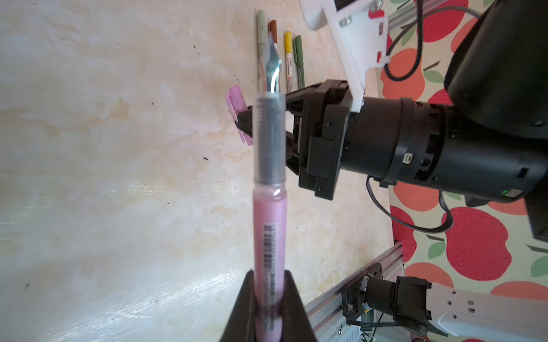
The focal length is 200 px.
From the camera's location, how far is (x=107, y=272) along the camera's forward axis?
181mm

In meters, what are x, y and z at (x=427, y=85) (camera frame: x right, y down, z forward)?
(0.501, -0.263, 0.672)

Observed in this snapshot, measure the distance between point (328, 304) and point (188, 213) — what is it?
0.329 metres

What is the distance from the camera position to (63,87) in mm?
168

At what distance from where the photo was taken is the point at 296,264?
0.352 m

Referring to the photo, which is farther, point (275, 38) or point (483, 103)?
point (275, 38)

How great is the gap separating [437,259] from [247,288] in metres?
0.801

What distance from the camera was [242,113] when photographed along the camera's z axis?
0.192 meters

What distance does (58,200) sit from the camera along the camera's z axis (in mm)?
161

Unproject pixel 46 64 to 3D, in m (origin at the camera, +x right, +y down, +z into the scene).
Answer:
(-0.193, -0.085, 0.162)

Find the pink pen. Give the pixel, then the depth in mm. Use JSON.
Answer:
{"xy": [269, 226], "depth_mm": 66}

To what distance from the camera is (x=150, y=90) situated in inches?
8.52

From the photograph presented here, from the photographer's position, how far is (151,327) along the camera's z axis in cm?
20.1

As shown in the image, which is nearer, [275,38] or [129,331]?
[129,331]

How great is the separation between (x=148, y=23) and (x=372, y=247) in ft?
2.093

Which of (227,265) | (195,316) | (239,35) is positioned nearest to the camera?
(195,316)

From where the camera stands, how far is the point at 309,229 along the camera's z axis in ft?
1.263

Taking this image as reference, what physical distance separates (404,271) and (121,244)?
828 millimetres
